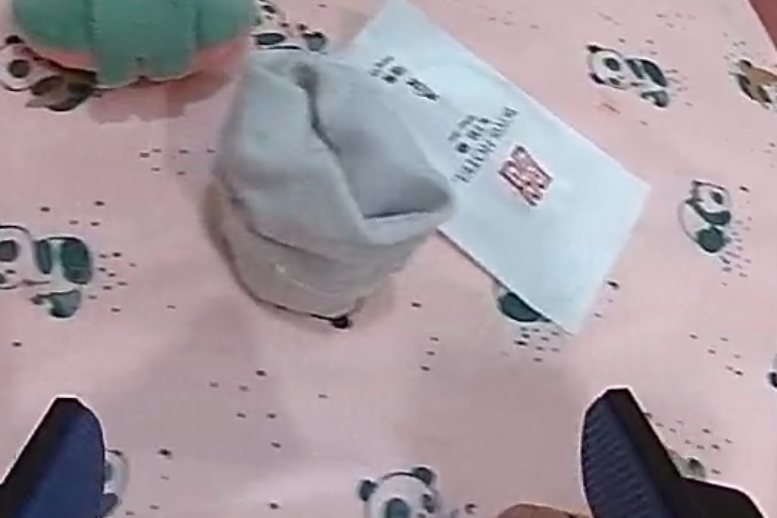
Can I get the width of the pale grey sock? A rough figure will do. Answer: 6 cm
